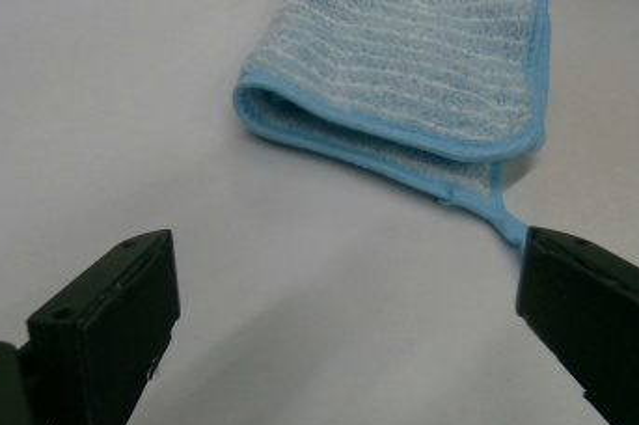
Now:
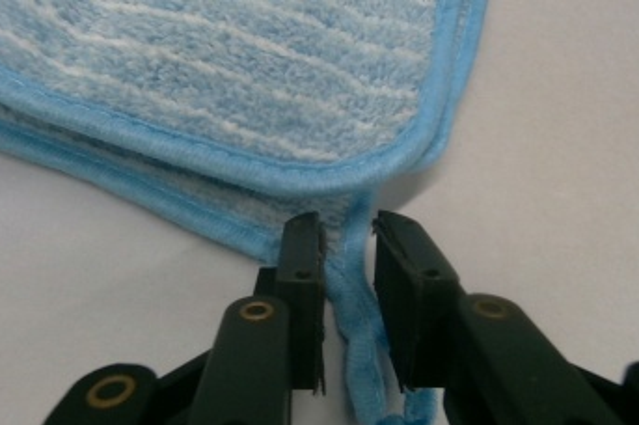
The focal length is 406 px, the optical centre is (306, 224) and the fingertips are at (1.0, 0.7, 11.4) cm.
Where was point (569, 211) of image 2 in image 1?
[627, 178]
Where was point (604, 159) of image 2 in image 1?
out of view
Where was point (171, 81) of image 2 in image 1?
[392, 103]
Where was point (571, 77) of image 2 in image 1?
[605, 103]
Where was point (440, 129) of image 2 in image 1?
[543, 128]
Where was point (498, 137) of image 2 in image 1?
[570, 138]
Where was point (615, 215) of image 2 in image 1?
out of view
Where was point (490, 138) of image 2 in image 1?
[565, 139]
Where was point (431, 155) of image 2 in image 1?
[539, 143]
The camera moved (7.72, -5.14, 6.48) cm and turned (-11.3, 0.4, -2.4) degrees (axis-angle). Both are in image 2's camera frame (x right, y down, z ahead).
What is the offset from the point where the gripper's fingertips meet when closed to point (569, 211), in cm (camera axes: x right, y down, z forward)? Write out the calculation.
Same point in image 1: (627, 178)
Lens distortion: small
Corrected for the turn = (627, 178) rotated by (11.3, -0.4, 2.4) degrees = (638, 109)
Shift in y = 109 - 211 = -102 px
Pixels from centre = 109 - 224 = -115 px
Depth = (focal length * move down - pixels from centre * move ahead) / shift = (406 * (-5.14) - (-115) * 6.48) / (-102) = (-2086.84 - (-745.2)) / (-102) = -1341.64 / (-102) = 13.2 cm
Right of the camera = (x - centre x) * depth / focal length = (569 - 306) * 13.2 / 406 = 8.6 cm
Down from the camera = (y - centre y) * depth / focal length = (211 - 224) * 13.2 / 406 = -0.4 cm
Offset = (right, down, depth) - fingertips = (8.6, -0.4, 13.2) - (1.0, 0.7, 11.4) = (7.6, -1.1, 1.8) cm
Between the fingers? no
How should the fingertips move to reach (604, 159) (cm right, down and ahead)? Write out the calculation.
Same point in image 1: out of view, so can't triangulate
Depth by eye: about 14.3 cm
Right of the camera = (x - centre x) * depth / focal length = (604 - 306) * 14.3 / 406 = 10.5 cm
Down from the camera = (y - centre y) * depth / focal length = (159 - 224) * 14.3 / 406 = -2.3 cm
Offset = (right, down, depth) - fingertips = (10.5, -2.3, 14.3) - (1.0, 0.7, 11.4) = (9.5, -3.0, 2.9) cm
Between the fingers? no
